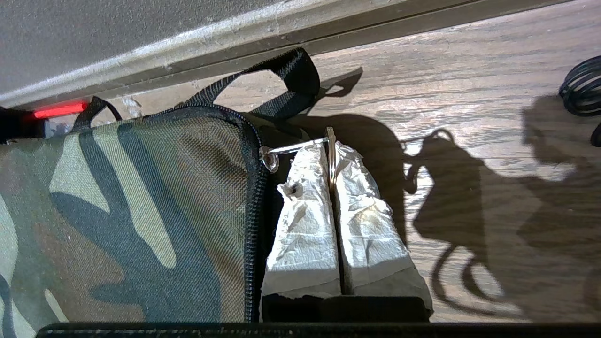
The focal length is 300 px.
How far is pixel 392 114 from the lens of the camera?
0.249m

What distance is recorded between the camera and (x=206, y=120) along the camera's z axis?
140mm

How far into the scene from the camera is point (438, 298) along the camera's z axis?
0.796 ft

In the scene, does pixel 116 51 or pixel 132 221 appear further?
pixel 116 51

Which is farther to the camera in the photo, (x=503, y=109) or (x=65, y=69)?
(x=65, y=69)

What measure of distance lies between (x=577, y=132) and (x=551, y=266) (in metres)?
0.091

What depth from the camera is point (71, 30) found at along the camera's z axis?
0.240 metres

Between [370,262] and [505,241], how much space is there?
0.193 m

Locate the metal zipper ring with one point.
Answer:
(330, 141)

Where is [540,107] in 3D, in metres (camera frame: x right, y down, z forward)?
(0.158, -0.042, 0.198)

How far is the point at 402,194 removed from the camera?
0.251 metres

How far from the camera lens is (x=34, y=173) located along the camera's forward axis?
198 mm

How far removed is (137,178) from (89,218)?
0.050 meters

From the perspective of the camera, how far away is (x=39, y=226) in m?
0.201

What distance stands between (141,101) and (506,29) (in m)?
0.407

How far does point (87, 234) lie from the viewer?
18.1 centimetres

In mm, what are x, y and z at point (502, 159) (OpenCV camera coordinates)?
(142, -7, 212)

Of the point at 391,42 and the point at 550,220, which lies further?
the point at 391,42
